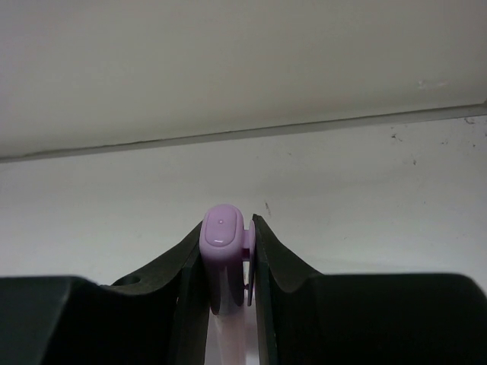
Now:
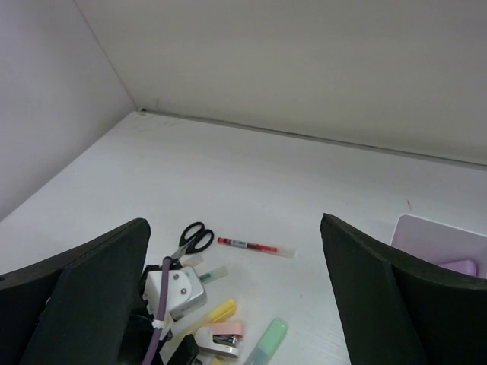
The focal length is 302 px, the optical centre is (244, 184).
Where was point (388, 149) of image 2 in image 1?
[242, 131]
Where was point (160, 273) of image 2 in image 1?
out of view
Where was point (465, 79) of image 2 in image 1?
[274, 13]
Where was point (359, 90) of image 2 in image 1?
[165, 68]
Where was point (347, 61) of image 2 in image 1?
[125, 33]
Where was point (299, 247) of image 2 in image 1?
hidden
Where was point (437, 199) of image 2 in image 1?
[302, 189]
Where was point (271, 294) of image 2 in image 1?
out of view
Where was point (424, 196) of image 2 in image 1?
[285, 190]
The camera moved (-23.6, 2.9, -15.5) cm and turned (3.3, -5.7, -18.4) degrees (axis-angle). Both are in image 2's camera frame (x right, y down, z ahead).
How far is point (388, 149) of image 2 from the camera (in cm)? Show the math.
Match in image 1: (242, 131)
Lens distortion: small
Without the rotation = (242, 131) rotated by (-3.3, 5.7, 18.4) degrees = (286, 155)
Shift in x = 286 − 388 = -102 px
Pixels from centre = 286 − 244 = 42 px
Depth = (focal length × move right − pixels from centre × move ahead) / shift = (302 × (-23.6) − 42 × (-15.5)) / (-102) = (-7127.2 − (-651)) / (-102) = -6476.2 / (-102) = 63.5 cm
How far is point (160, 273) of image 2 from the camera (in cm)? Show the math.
Match in image 1: out of view, so can't triangulate
Depth by eye ≈ 32.7 cm
